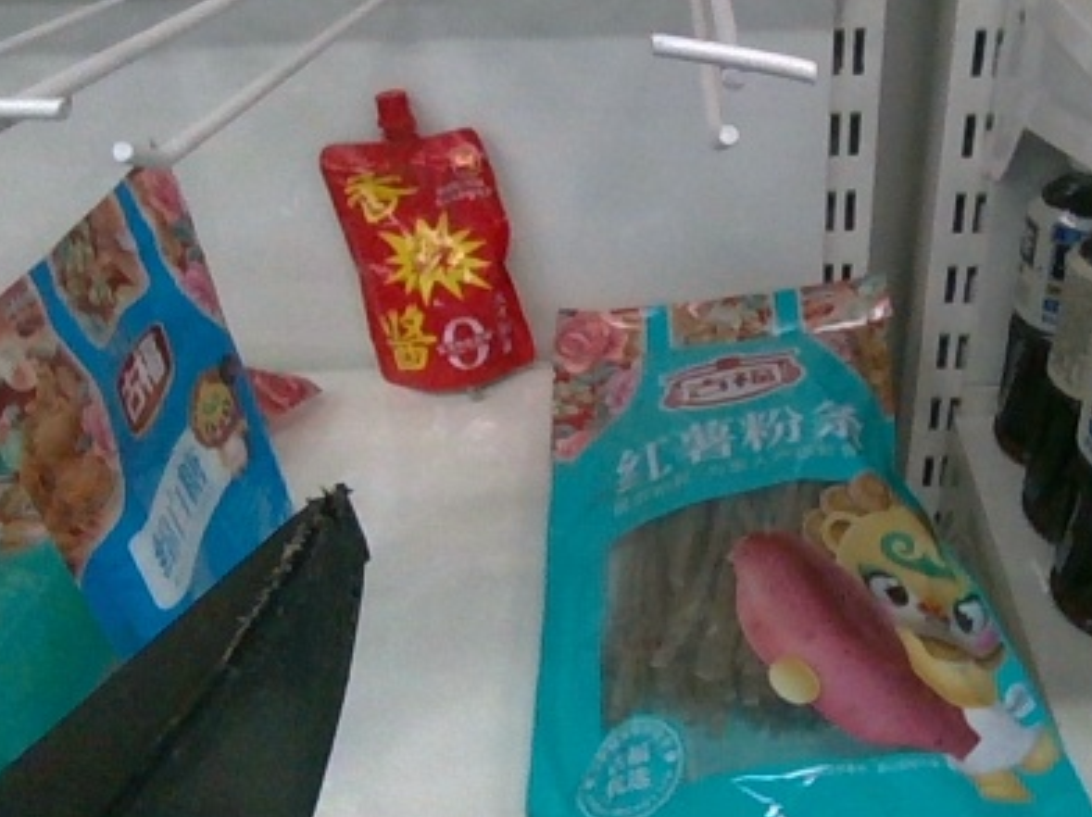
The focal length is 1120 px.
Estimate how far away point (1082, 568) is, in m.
0.56
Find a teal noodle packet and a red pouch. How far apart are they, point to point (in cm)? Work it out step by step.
Teal noodle packet: pixel (796, 729), depth: about 40.4 cm
Red pouch: pixel (415, 195), depth: about 62.4 cm
Difference in the image plane: about 29.0 cm
Depth difference = 62.4 - 40.4 = 22.0 cm
Total distance = sqrt(difference in the image plane^2 + depth difference^2) = sqrt(29.0^2 + 22.0^2) = 36.4 cm
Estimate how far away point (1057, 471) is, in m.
0.61
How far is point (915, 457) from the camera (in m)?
0.77
